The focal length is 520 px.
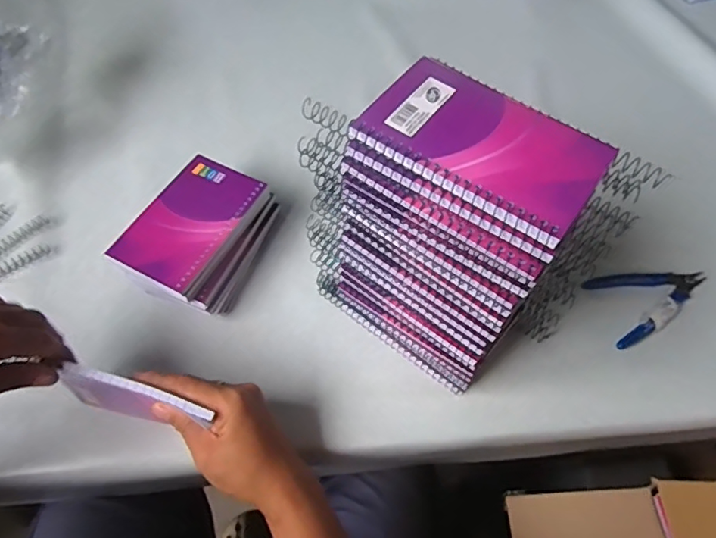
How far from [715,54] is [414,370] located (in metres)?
0.604

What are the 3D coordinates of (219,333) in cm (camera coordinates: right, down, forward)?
(-12.4, 5.7, 46.3)

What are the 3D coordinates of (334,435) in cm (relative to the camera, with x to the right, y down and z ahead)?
(-1.9, 13.4, 41.9)

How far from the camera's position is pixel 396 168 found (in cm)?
29.2

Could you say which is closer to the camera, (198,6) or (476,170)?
(476,170)

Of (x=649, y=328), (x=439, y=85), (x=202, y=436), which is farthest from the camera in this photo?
(x=649, y=328)

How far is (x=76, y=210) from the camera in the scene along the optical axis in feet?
1.709

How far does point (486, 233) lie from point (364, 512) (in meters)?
0.377

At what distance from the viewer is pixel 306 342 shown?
0.463 metres

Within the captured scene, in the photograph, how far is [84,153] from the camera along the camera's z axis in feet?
1.871

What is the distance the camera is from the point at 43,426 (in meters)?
0.419

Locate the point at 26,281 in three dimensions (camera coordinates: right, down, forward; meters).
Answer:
(-0.306, 0.012, 0.478)

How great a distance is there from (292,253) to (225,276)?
3.16 inches

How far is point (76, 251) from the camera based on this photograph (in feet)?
1.617

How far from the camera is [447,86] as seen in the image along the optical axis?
0.315 metres

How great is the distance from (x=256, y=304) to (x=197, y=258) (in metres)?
0.077

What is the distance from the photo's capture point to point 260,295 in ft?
1.604

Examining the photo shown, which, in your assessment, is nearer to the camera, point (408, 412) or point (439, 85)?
point (439, 85)

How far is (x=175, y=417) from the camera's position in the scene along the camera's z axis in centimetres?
36.8

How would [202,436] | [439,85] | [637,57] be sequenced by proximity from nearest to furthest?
[439,85] < [202,436] < [637,57]

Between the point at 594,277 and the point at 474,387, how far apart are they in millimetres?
164

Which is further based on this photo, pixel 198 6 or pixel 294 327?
pixel 198 6

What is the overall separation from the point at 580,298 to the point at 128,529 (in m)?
0.495
